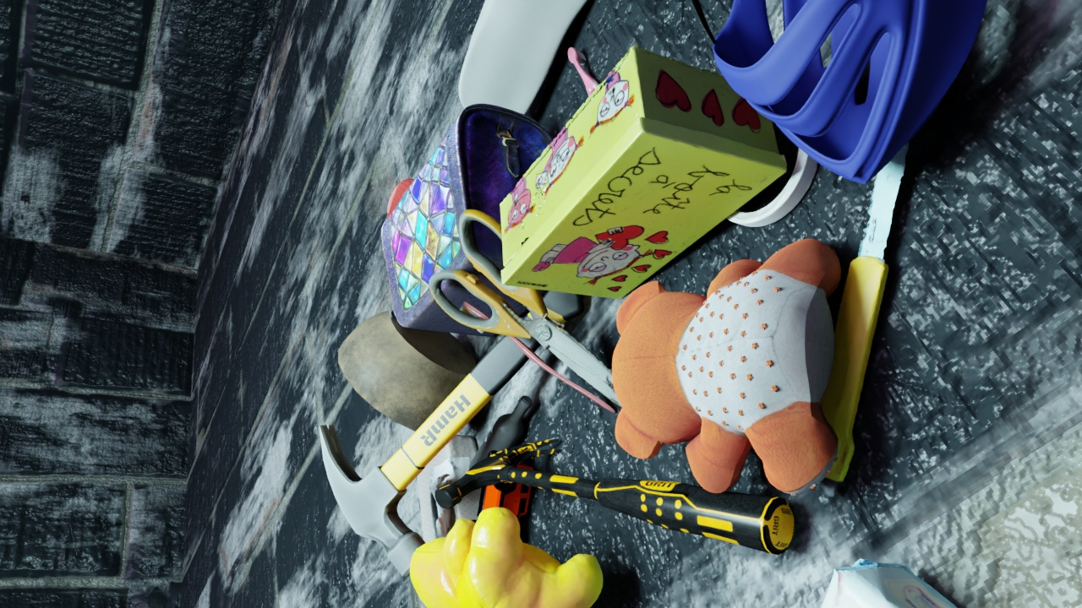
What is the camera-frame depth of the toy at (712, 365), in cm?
51.6
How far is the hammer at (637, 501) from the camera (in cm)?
60.4
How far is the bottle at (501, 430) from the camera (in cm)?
79.9
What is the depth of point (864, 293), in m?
0.459
